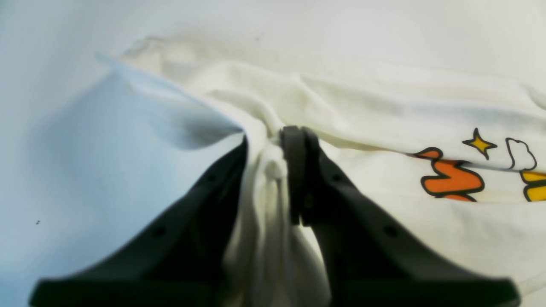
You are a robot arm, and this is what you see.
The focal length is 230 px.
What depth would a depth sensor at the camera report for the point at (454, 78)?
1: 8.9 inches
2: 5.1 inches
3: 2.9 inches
1
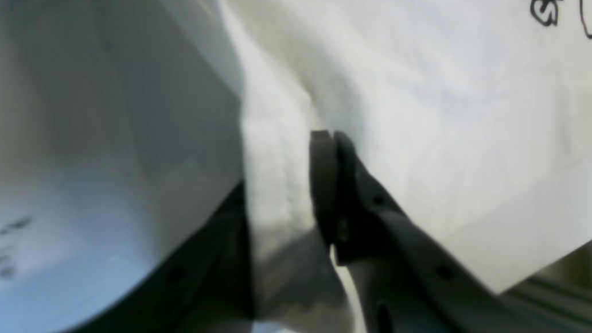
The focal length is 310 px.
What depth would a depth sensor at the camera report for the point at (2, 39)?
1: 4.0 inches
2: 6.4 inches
1
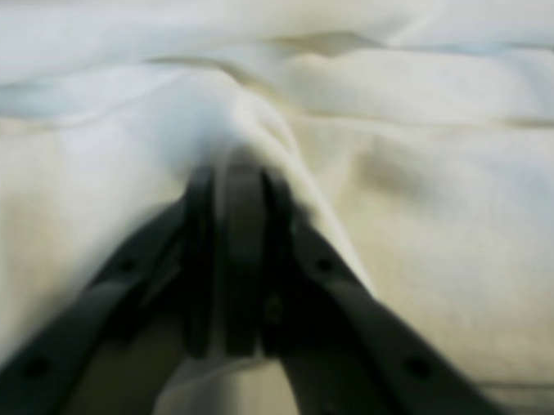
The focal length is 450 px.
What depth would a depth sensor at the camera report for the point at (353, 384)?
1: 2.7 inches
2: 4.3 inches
1
